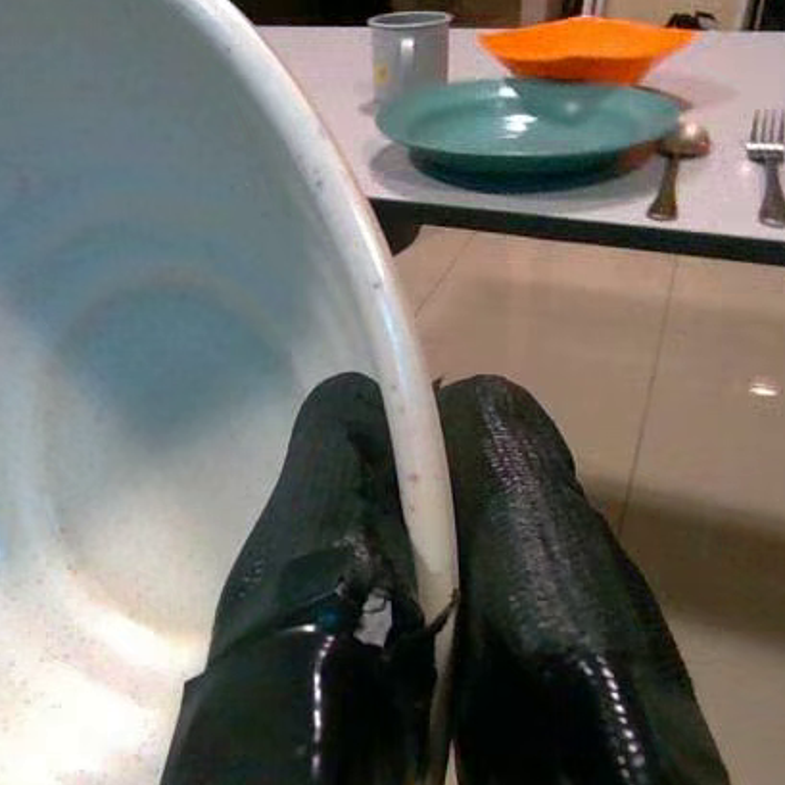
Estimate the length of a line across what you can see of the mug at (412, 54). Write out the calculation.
True size ~ 7.5 cm
Endpoints: (372, 59), (447, 51)
Size in the image = sqrt((447 - 372)**2 + (59 - 51)**2) = 75 px
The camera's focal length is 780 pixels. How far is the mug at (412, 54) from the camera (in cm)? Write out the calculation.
Depth = focal length * true size / size in the image = 780 * 7.5 / 75 = 78.0 cm
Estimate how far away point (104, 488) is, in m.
0.137
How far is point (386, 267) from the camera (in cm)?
6.7
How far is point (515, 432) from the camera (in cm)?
7.3
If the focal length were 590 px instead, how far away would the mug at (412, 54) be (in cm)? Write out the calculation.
Depth = focal length * true size / size in the image = 590 * 7.5 / 75 = 59.0 cm
